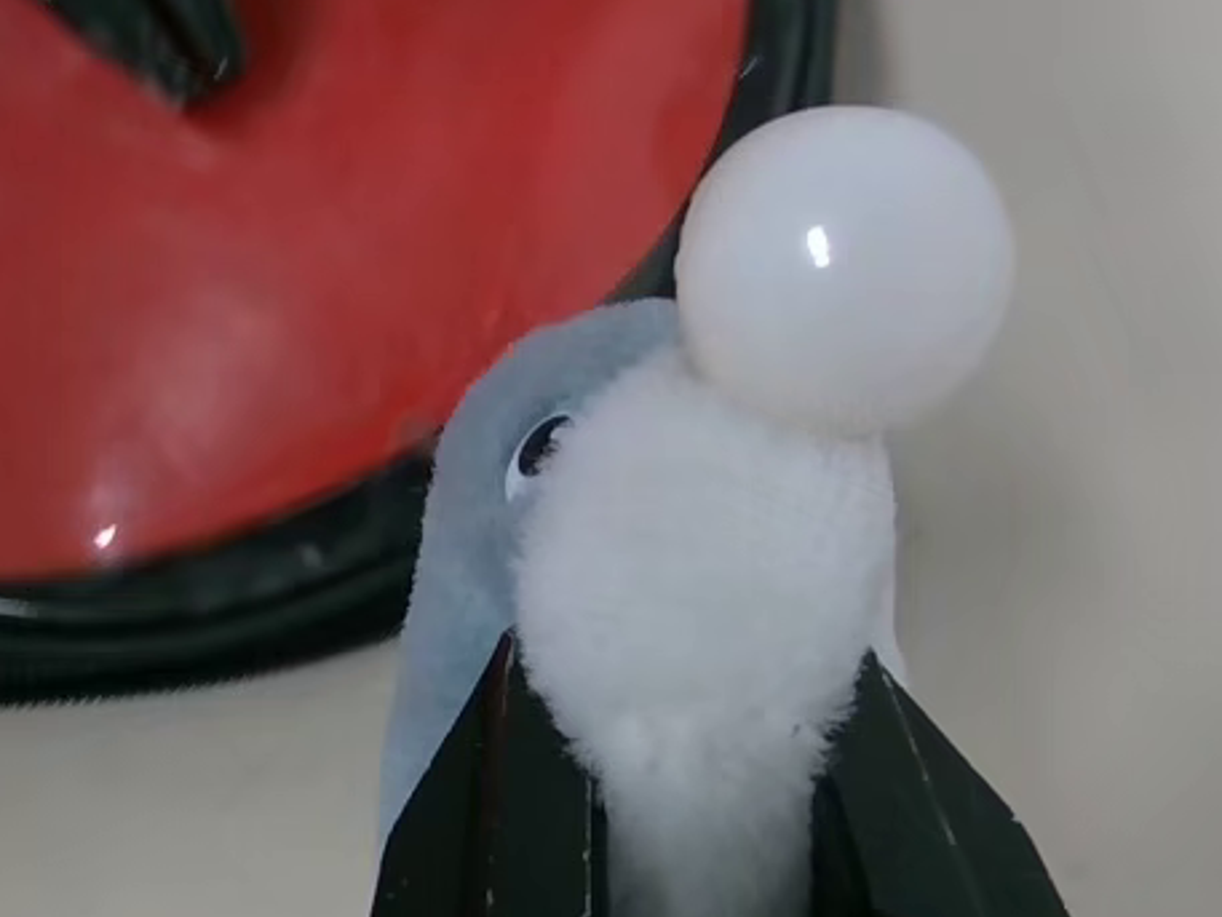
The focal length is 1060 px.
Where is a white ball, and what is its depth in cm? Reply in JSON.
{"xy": [846, 263], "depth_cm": 6.4}
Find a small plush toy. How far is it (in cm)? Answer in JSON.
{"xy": [661, 498], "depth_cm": 6.9}
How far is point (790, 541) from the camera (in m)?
0.068
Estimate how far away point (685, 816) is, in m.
0.066
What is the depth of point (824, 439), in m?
0.070
